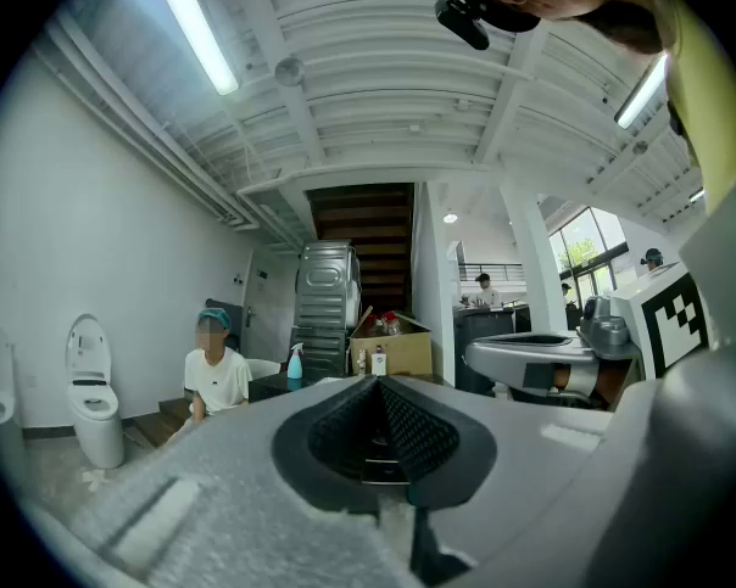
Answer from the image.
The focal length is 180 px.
Query: is pixel column 307, row 197 behind pixel column 316, row 253 depth-wise
Answer in JSON.
Result: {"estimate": true}
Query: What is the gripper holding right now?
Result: Nothing that can be seen.
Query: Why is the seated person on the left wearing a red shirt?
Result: The shirt is white, not red.
Query: Which is the closer of the two, pixel column 266, row 135 or the spray bottle at column 296, row 362? Answer in JSON.
Result: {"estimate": "spray bottle at column 296, row 362"}
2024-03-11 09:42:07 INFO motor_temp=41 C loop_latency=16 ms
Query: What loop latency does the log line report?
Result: The log line reports a loop latency of 16 ms.
Query: checking depth order, pixel column 233, row 228 or pixel column 234, row 201 nearer the camera? Answer in JSON.
Result: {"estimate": "pixel column 234, row 201"}
Query: Measure the straight-line distance from the spray bottle at column 296, row 362 to pixel column 431, row 313. Measure in m. Answer in JSON.
Result: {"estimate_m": 1.30}
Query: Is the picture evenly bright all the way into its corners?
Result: No, the corners are dark.
